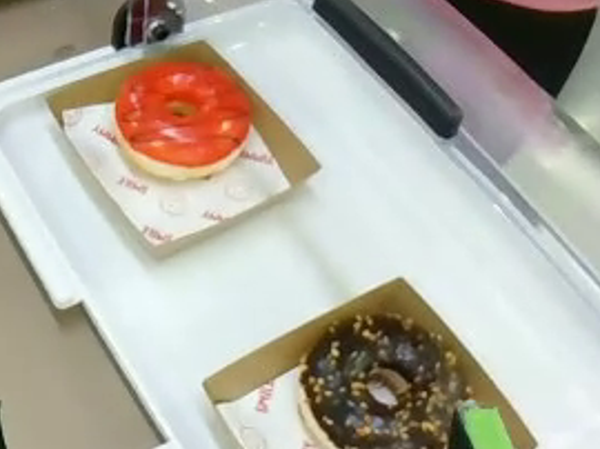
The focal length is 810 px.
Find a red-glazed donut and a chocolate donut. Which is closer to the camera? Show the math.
Red-glazed donut: at (181, 110), depth ≈ 52.9 cm
Chocolate donut: at (383, 387), depth ≈ 43.0 cm
Depths: 43.0 < 52.9
Answer: chocolate donut
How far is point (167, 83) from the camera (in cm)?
53.6
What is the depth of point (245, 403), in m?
0.43
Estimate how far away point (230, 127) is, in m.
0.52
